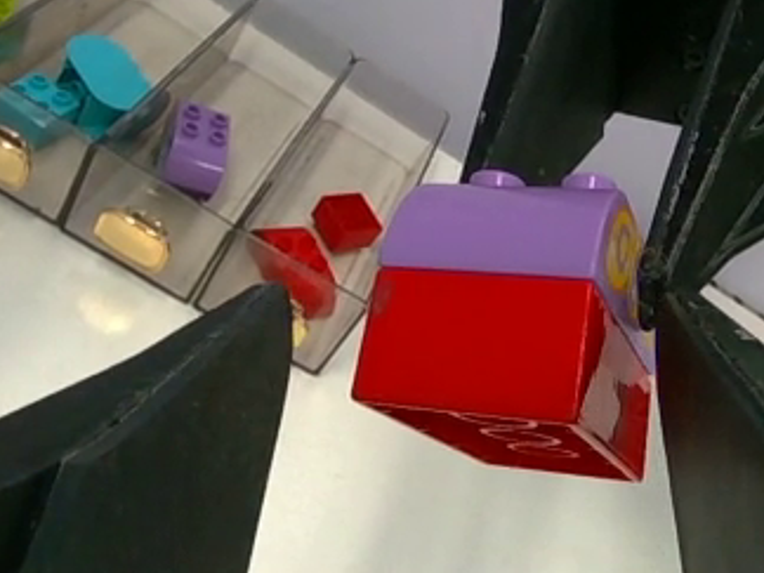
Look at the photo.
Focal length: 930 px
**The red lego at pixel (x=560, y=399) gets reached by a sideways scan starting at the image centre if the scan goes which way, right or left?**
Right

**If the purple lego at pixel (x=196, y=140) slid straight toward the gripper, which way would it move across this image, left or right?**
Right

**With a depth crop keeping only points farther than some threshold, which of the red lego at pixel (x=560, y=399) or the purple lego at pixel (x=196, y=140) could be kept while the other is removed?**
The purple lego

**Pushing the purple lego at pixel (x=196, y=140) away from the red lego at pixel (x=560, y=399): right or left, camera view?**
Left

